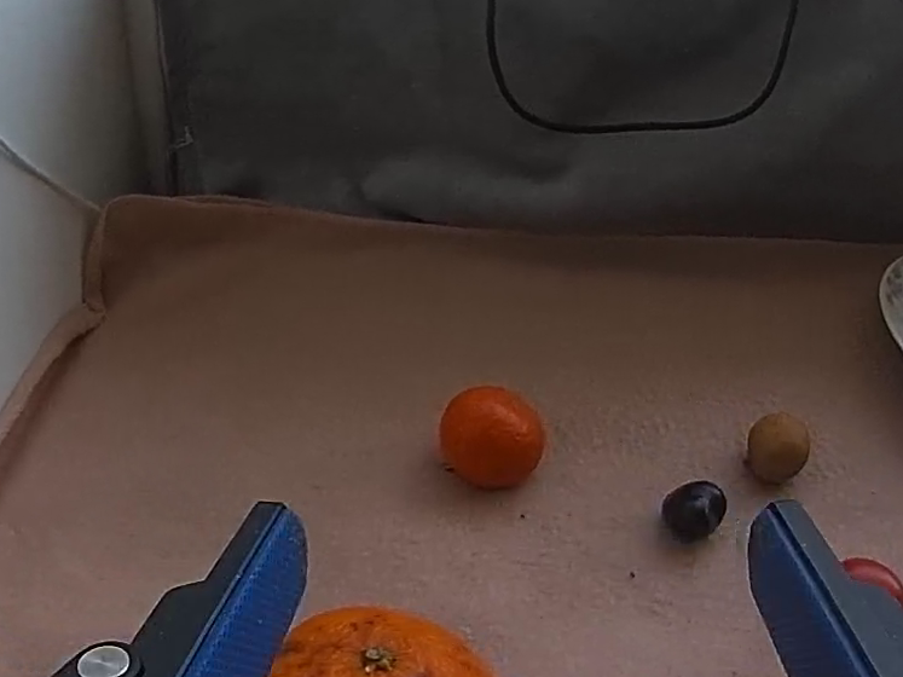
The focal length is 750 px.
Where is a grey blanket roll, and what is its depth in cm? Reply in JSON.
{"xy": [665, 82], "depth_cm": 36.9}
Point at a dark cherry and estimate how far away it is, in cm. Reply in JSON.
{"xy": [692, 508], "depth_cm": 26.5}
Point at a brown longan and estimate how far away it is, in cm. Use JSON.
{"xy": [780, 445], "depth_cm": 28.7}
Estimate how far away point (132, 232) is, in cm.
35.3
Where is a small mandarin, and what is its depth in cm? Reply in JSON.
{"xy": [492, 437], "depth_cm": 27.4}
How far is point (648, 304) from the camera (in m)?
0.387
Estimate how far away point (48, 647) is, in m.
0.199
